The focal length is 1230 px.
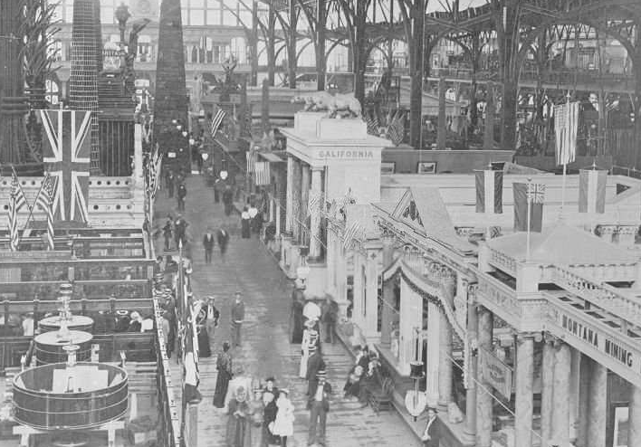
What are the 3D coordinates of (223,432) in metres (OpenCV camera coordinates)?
(-1.72, 3.71, 21.85)

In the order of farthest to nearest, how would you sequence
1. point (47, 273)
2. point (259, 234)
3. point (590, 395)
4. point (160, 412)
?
1. point (259, 234)
2. point (47, 273)
3. point (160, 412)
4. point (590, 395)

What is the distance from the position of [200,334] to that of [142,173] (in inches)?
703

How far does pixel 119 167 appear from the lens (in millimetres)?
53040

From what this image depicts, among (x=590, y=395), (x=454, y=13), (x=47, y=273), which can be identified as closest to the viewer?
(x=590, y=395)

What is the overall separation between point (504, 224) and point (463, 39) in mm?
52973

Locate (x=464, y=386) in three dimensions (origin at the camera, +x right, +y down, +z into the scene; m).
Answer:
(2.52, 2.85, 21.43)

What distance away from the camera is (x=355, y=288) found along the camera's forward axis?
2836 centimetres

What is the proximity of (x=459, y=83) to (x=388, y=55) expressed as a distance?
4.86 metres

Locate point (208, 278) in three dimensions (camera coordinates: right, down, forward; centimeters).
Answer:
(-330, 162, 3645)

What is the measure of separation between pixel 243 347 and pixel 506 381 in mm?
9777

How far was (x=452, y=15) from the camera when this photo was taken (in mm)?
65597

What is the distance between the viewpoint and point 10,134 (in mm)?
46769

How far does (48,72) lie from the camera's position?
72955mm

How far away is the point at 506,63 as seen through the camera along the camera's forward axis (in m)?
42.4

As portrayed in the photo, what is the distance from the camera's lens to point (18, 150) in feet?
154

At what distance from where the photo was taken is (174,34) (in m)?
67.0

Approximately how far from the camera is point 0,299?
2885cm

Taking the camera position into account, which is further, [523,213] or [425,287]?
[425,287]

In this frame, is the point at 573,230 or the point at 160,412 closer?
the point at 573,230

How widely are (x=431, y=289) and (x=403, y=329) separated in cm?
271

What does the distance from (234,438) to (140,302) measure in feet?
25.5

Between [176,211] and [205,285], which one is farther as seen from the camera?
[176,211]
